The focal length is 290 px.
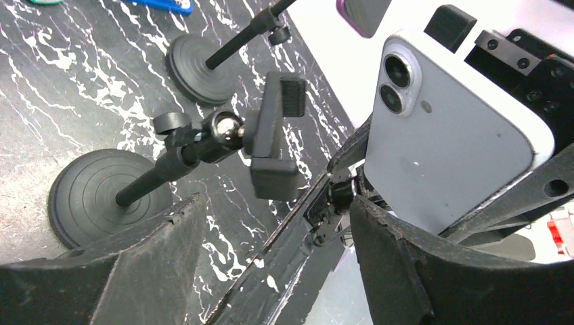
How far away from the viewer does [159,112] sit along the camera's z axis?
0.366 metres

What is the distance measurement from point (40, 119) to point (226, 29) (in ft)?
1.096

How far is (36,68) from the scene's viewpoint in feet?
0.932

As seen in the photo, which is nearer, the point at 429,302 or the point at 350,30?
the point at 429,302

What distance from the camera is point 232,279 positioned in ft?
1.204

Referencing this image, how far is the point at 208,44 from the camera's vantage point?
0.444 meters

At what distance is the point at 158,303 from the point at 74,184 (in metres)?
0.237

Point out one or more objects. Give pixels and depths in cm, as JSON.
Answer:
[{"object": "stand", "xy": [101, 196], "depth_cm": 28.3}]

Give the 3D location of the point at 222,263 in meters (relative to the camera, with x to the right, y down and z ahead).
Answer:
(-0.074, 0.122, 0.364)

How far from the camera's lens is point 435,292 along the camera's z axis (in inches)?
2.69

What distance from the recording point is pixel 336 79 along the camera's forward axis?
0.739 m

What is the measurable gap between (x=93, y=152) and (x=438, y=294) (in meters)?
0.323

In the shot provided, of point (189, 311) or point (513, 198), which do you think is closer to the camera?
point (513, 198)

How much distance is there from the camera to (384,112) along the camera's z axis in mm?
149

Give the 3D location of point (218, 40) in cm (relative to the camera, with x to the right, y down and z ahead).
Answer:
(-10.5, -20.9, 48.8)

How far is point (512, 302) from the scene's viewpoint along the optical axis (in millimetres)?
50

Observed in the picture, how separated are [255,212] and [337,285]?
212mm

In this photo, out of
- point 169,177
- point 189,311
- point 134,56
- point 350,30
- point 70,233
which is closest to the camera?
point 169,177
